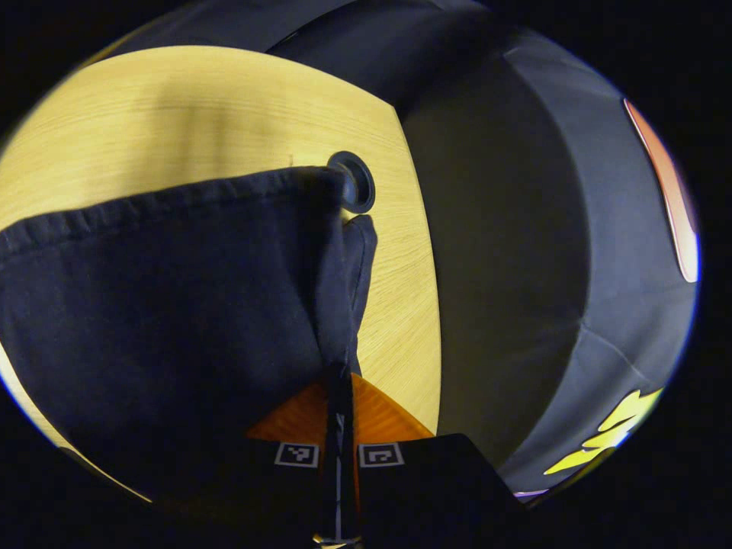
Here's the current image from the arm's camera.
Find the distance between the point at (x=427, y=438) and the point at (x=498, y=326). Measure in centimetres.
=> It comes to 26.2 centimetres.
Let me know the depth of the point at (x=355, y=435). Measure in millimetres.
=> Around 75 millimetres.
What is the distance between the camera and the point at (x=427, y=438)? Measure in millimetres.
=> 64 millimetres.
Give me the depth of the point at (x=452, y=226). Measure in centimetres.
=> Somewhere near 28.8 centimetres.
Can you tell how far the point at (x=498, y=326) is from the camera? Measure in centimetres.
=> That's 27.8 centimetres.
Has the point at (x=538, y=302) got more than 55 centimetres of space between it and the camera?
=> No
